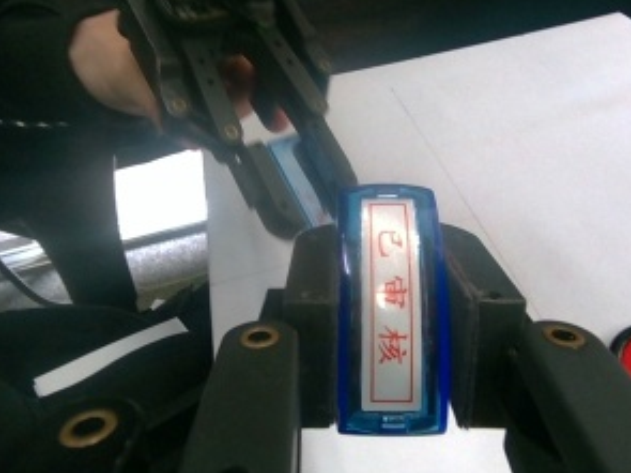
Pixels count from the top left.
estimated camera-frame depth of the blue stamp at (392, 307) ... 0.087m.
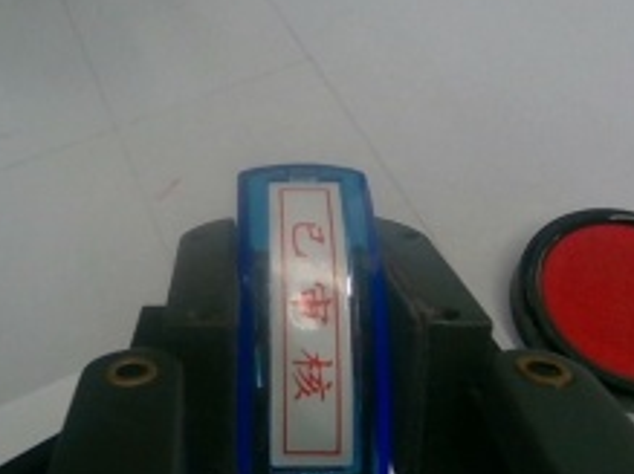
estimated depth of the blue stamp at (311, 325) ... 0.087m.
